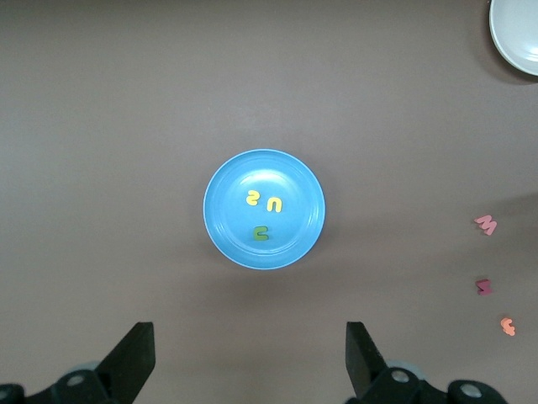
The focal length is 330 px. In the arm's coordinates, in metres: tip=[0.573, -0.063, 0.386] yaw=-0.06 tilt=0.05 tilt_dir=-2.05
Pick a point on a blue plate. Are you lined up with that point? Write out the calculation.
Blue plate: pixel (264, 202)
Where the gripper would land: (270, 211)
Offset right in the picture ≈ -0.010 m
Offset up in the picture ≈ 0.015 m
Picture right, in the arm's axes = (cos(yaw), sin(yaw)) = (cos(-0.06), sin(-0.06)) = (0.998, -0.060)
Picture up, in the arm's axes = (-sin(yaw), cos(yaw)) = (0.060, 0.998)
Move = offset right · picture right + offset up · picture up = -0.010 · (0.998, -0.060) + 0.015 · (0.060, 0.998) = (-0.009, 0.016) m
Goal = tip + move = (0.573, -0.063) + (-0.009, 0.016) = (0.564, -0.047) m
Distance to move = √((-0.009)² + 0.016²) = 0.018 m
Lined up (within 0.02 m)? 0.018 < 0.02, so yes
